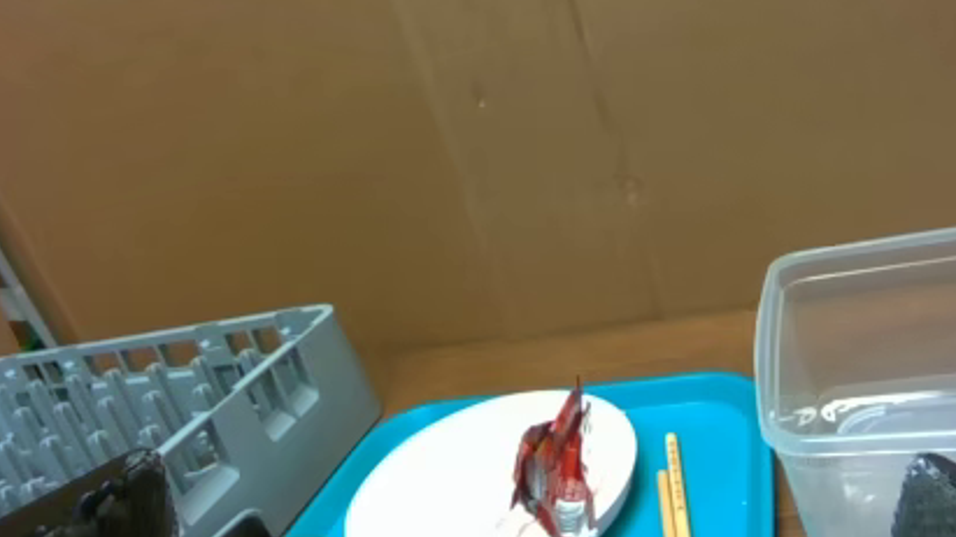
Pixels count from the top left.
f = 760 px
I need the distance between the fingertips and the chopstick located at (673, 454). Roughly is fine. Answer: 39 centimeters
Along the gripper's pointing direction, how far is the fingertip plane from the teal tray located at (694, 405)? Roughly is fine. Answer: 34 centimeters
How far must the arm move sideways so the gripper is aligned with the teal tray? Roughly is fine. Answer: 11 centimeters right
